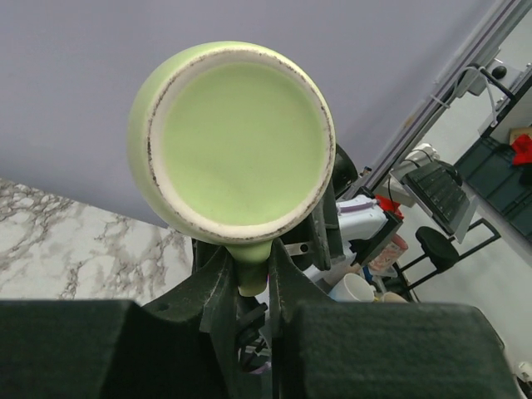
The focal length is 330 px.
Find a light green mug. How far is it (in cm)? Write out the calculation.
Pixel: (231, 145)
Edge pixels: (154, 72), (307, 214)
Size in the image = √((307 - 154)² + (214 - 72)²) = 209 px
Real size ≈ 6.1 cm
Distance from the camera = focal length × real size / size in the image = 330 × 6.1 / 209 = 9.6 cm
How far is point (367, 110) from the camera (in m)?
0.671
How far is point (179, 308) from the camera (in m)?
0.072
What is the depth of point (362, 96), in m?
0.650
